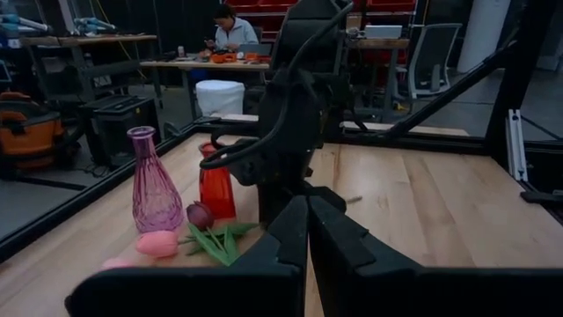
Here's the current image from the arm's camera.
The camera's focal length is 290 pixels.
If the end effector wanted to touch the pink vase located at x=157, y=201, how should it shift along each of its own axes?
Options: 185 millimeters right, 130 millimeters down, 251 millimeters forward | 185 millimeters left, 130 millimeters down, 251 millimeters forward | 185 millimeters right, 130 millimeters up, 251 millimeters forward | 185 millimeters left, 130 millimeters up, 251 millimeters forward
185 millimeters left, 130 millimeters down, 251 millimeters forward

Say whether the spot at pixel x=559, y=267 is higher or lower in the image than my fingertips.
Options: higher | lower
lower

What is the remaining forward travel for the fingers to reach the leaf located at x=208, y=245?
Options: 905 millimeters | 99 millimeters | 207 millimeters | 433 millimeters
207 millimeters

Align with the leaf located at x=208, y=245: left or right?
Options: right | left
left

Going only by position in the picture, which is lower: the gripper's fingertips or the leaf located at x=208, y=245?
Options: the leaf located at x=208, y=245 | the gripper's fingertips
the leaf located at x=208, y=245

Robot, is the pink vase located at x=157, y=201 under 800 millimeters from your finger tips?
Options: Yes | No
Yes

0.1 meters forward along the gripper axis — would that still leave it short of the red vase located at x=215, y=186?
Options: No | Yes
Yes

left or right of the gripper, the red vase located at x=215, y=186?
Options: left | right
left

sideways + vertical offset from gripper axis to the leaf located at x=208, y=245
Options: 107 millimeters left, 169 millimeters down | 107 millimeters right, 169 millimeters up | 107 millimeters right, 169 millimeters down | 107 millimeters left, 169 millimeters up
107 millimeters left, 169 millimeters down

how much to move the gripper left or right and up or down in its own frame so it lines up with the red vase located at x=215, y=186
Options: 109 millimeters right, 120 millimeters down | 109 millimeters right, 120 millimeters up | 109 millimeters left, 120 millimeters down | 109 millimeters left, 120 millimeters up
109 millimeters left, 120 millimeters down

